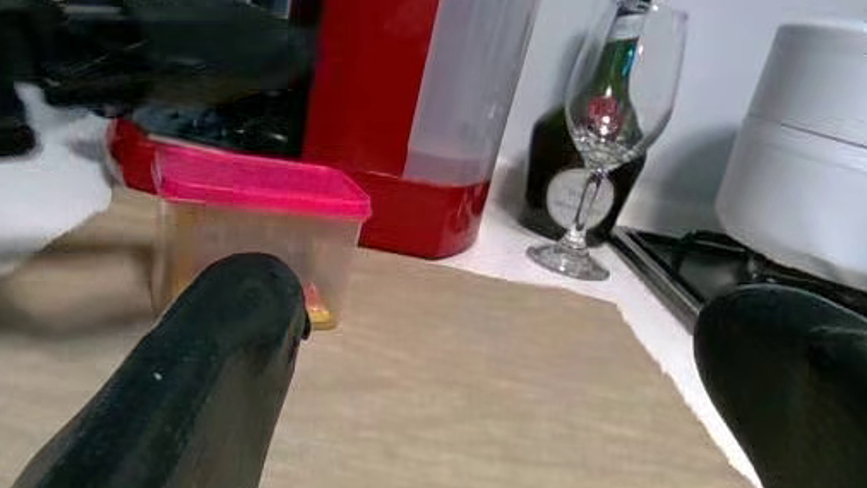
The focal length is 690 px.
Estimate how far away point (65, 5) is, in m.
0.178
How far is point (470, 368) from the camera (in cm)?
33.3
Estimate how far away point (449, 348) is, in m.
0.350
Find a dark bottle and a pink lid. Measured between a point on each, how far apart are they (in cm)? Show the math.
Dark bottle: at (549, 165), depth ≈ 59.5 cm
Pink lid: at (261, 180), depth ≈ 30.6 cm
Gap in the image plane ≈ 17.1 cm
Depth gap = 59.5 - 30.6 = 28.9 cm
Straight-line distance = √(gap in the image plane² + depth gap²) = √(17.1² + 28.9²) = 33.6 cm
